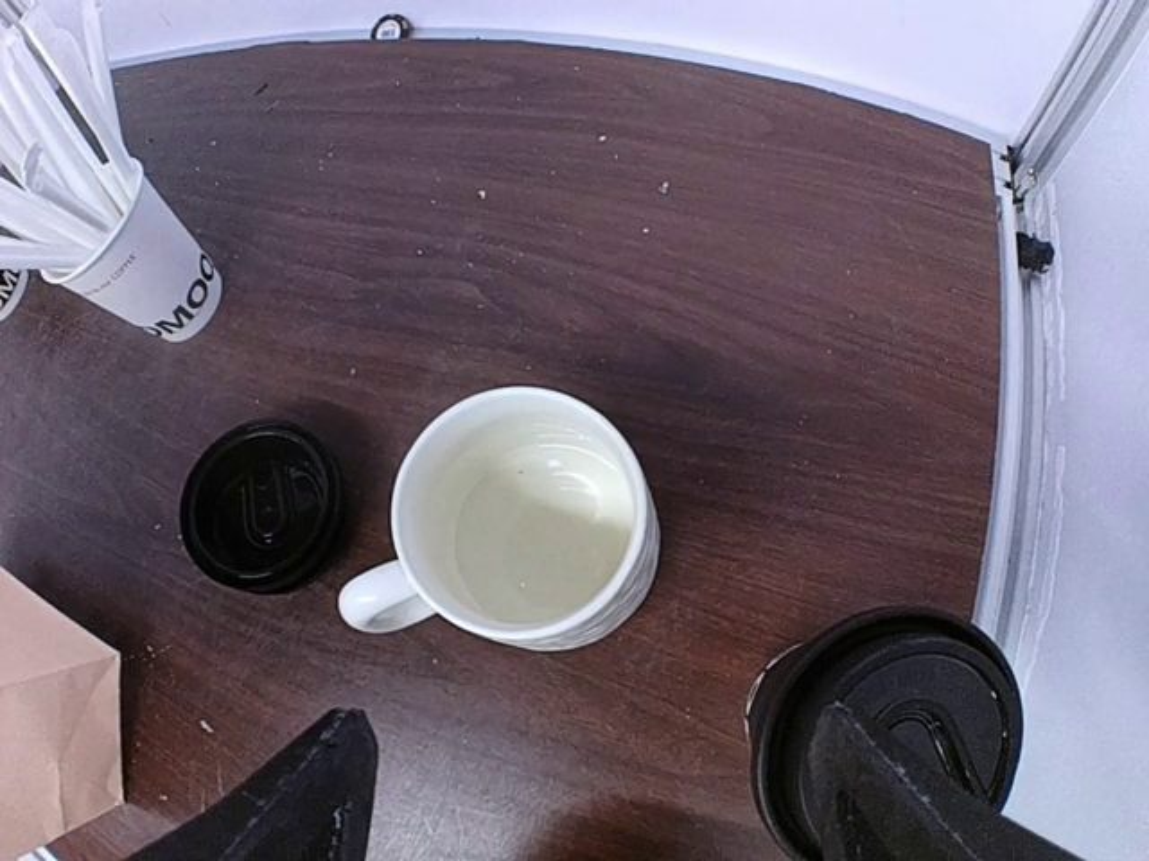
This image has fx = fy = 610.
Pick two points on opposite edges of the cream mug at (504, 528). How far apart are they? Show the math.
Real size ≈ 8.9 cm
Edges: (492, 639), (520, 386)
Apparent size = √((520 − 492)² + (639 − 386)²) = 255 px
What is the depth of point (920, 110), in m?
0.366
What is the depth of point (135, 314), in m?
0.303
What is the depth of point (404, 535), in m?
0.210
